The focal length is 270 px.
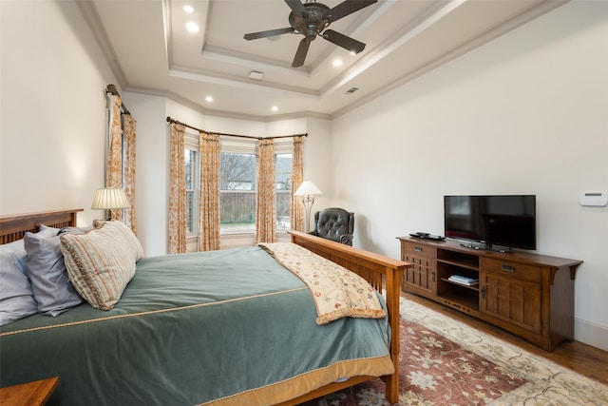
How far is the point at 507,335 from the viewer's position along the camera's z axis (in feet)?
8.13

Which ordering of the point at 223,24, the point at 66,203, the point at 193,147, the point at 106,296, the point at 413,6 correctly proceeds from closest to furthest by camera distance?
1. the point at 106,296
2. the point at 66,203
3. the point at 413,6
4. the point at 223,24
5. the point at 193,147

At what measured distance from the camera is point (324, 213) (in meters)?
4.95

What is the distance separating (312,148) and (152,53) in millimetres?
3057

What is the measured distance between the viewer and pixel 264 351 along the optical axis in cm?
137

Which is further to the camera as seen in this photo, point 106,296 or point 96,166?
point 96,166

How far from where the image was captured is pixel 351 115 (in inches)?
201

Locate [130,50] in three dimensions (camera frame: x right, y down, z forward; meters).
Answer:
(-2.02, -1.77, 3.19)

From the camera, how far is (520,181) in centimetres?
272

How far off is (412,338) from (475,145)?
2205mm

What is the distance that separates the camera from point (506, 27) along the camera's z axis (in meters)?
2.77

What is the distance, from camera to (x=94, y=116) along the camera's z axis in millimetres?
2799

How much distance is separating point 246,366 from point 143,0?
2.99m

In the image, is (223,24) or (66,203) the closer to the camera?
(66,203)

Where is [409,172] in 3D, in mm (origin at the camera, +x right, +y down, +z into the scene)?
(1512, -434, 3910)

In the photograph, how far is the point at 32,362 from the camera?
105 cm

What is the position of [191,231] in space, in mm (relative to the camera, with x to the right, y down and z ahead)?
(-2106, 533, 5125)

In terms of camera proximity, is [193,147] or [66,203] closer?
[66,203]

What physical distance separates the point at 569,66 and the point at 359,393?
319 cm

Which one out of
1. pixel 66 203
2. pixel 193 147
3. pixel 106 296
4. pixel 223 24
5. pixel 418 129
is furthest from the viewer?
pixel 193 147

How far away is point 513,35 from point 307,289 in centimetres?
325

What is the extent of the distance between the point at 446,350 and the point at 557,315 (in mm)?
930

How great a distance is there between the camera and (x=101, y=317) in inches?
47.6
